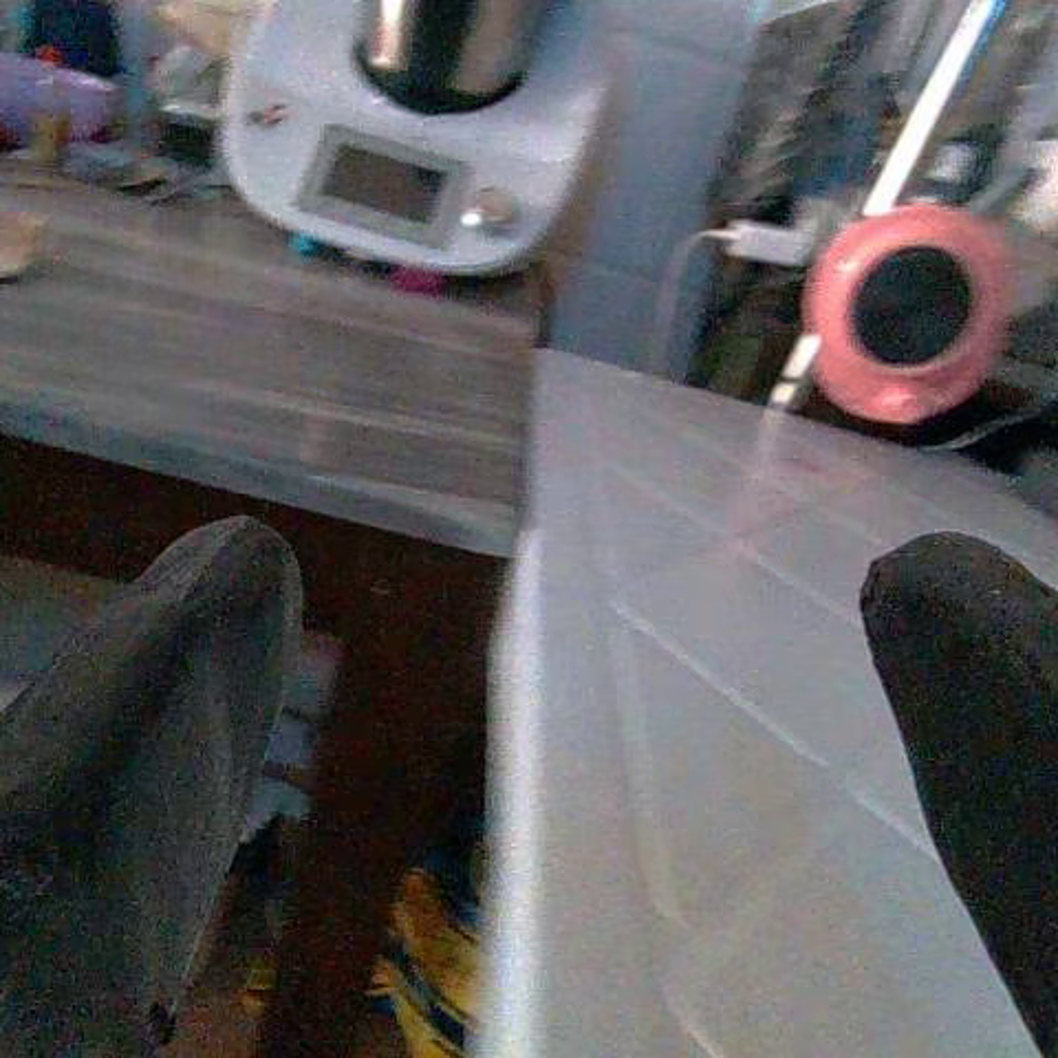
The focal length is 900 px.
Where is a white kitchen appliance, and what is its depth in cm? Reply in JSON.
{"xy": [411, 133], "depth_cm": 69.7}
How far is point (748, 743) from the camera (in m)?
0.245
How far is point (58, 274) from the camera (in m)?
0.464
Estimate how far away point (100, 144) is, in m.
0.791
